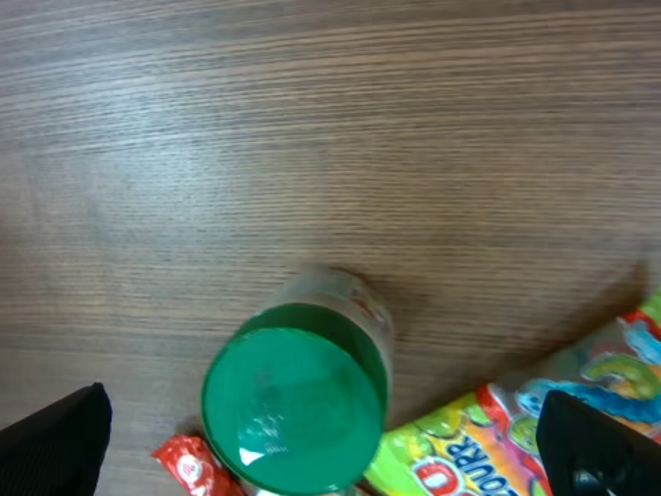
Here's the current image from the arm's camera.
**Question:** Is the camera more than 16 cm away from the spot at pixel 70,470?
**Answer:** no

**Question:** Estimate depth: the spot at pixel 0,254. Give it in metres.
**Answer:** approx. 0.268 m

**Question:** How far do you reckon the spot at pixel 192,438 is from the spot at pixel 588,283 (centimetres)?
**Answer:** approx. 22.4 cm

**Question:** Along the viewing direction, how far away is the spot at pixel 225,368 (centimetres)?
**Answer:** approx. 15.9 cm

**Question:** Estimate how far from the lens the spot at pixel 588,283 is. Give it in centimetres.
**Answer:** approx. 21.0 cm

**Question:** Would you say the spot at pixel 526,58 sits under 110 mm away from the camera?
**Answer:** no

